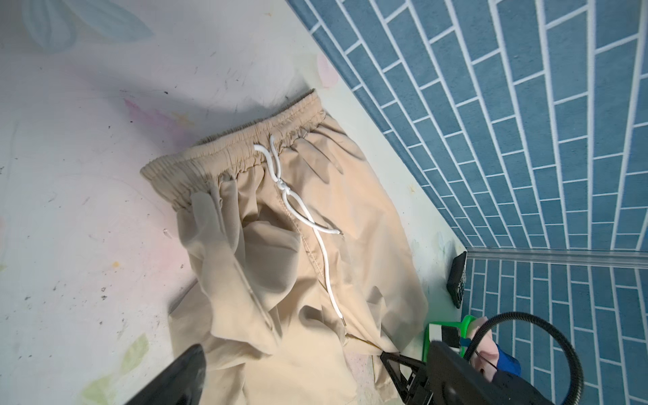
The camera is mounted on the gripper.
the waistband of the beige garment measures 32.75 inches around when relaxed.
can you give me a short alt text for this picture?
a rumpled beige garment with a white drawstring lies on a pale, marked surface beside blue brick-patterned walls.
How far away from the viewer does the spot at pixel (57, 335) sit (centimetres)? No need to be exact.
18 cm.
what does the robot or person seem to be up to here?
it looks like they're handling a piece of clothing laid on the surface, maybe to fold or straighten it.
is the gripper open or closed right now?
it looks open
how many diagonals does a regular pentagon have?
a regular pentagon has five diagonals.
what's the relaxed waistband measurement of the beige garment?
it's 32.75 inches around when relaxed.
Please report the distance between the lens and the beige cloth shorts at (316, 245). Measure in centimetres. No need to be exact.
34 cm.
